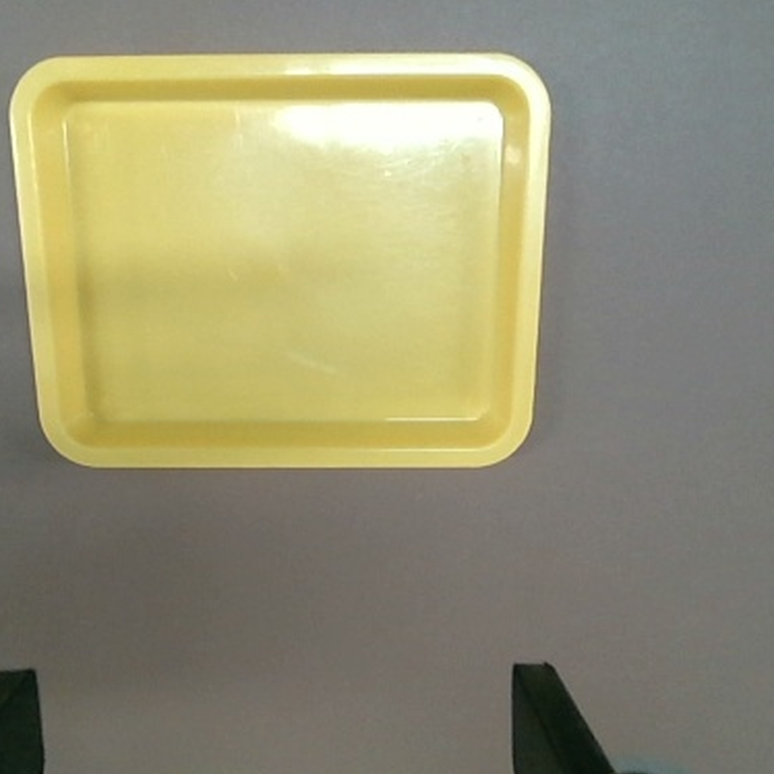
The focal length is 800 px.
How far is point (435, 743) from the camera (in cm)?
63.3
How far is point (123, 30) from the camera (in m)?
0.500
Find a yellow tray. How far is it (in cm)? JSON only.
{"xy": [280, 249], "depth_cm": 53.5}
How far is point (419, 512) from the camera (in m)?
0.581
